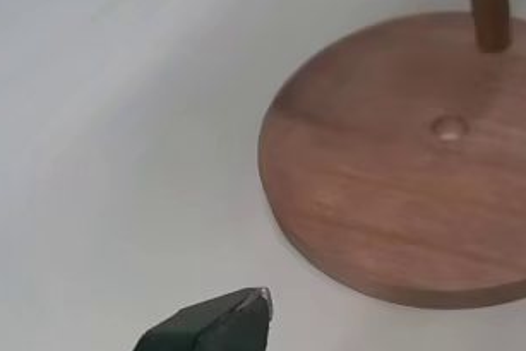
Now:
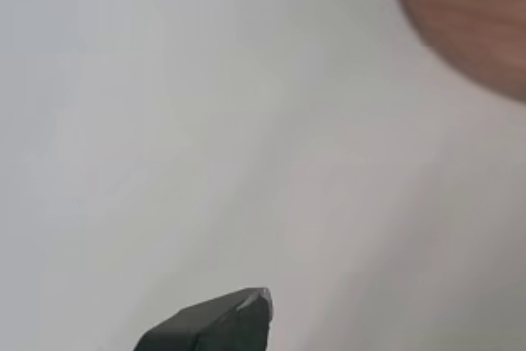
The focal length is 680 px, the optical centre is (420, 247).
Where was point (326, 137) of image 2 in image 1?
hidden
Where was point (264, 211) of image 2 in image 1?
out of view
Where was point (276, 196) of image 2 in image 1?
out of view
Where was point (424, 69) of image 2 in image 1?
[290, 269]
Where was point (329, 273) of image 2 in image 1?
out of view
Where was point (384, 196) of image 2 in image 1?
out of view
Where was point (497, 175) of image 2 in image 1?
out of view
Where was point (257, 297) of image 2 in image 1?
on the gripper
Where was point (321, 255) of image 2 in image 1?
out of view
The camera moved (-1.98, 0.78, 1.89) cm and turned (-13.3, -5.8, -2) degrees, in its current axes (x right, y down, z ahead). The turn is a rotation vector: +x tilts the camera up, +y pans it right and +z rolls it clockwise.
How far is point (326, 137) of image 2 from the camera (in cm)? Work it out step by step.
Same point in image 1: hidden, so can't triangulate
Depth ≈ 19.3 cm
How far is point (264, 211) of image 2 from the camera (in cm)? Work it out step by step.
Same point in image 1: out of view, so can't triangulate
Depth ≈ 18.4 cm
